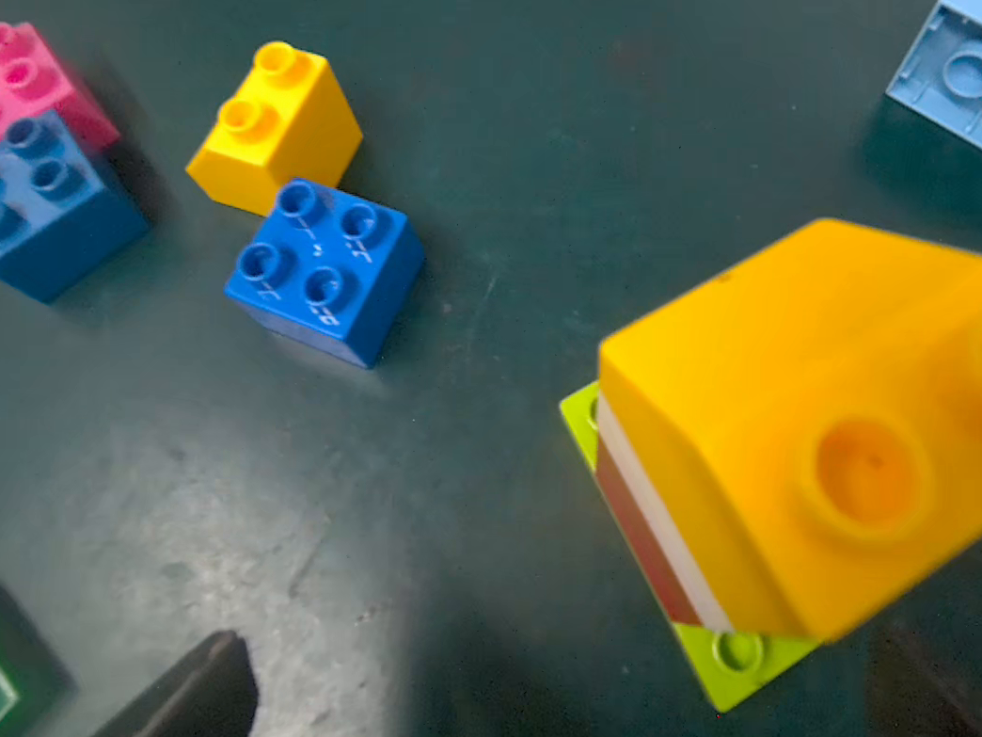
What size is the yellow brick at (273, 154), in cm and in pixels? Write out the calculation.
Real size: about 4.2 cm
Edge pixels: (243, 209), (327, 61)
Apparent size = sqrt((327 - 243)^2 + (209 - 61)^2) = 170 px
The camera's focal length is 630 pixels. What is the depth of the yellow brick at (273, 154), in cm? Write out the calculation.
Depth = focal length * real size / apparent size = 630 * 4.2 / 170 = 15.6 cm
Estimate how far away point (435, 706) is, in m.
0.129
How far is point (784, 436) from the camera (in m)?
0.054
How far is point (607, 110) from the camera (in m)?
0.187
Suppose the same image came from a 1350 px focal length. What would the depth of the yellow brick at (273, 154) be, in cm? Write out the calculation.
Depth = focal length * real size / apparent size = 1350 * 4.2 / 170 = 33.4 cm
